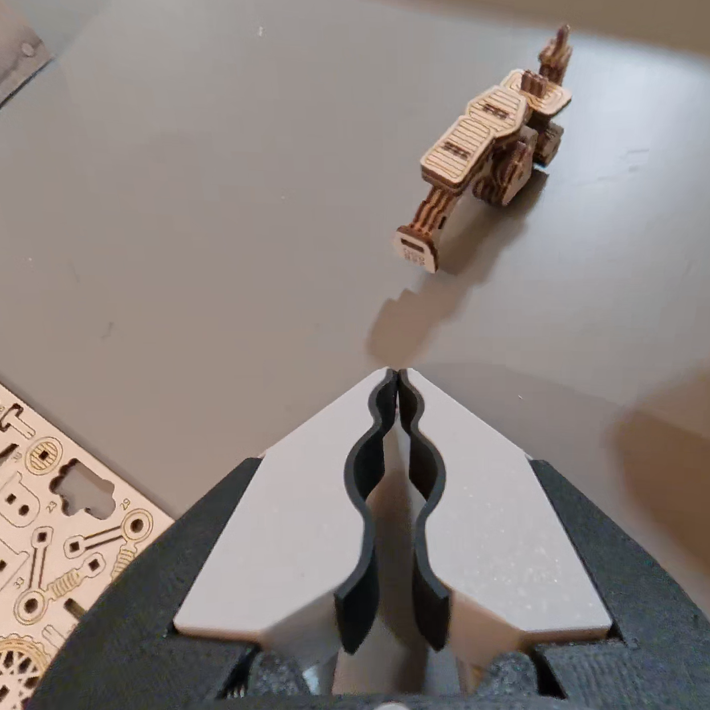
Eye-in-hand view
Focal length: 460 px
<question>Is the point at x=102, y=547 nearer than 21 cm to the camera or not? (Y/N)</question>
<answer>Y</answer>
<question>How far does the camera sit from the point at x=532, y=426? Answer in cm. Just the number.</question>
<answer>15.1</answer>
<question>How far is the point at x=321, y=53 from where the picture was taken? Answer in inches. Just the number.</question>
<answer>9.5</answer>
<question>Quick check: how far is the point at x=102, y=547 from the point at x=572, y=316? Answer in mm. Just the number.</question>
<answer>183</answer>
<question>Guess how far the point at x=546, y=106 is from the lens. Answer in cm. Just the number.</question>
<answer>16.9</answer>
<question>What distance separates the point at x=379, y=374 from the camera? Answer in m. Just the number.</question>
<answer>0.128</answer>
